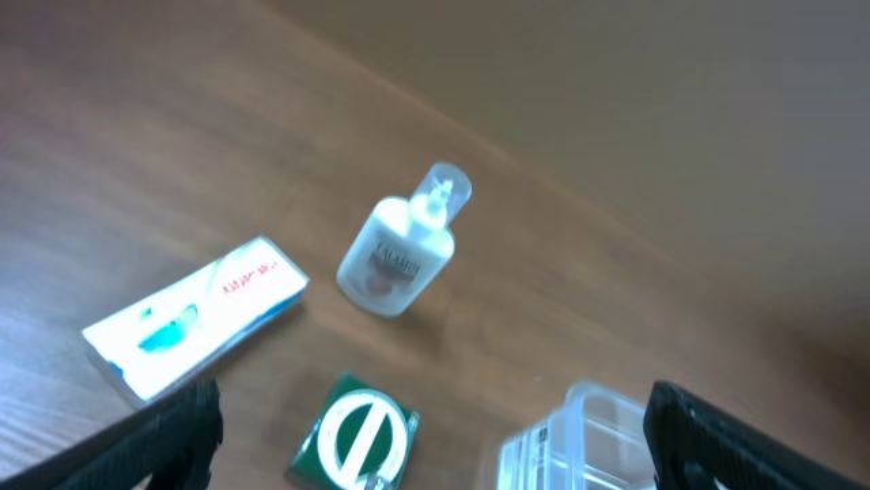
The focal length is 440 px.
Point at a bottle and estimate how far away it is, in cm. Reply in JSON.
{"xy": [400, 252], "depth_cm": 29.9}
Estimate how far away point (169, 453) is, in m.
0.078
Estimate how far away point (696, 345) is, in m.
0.560
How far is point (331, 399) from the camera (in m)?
0.272
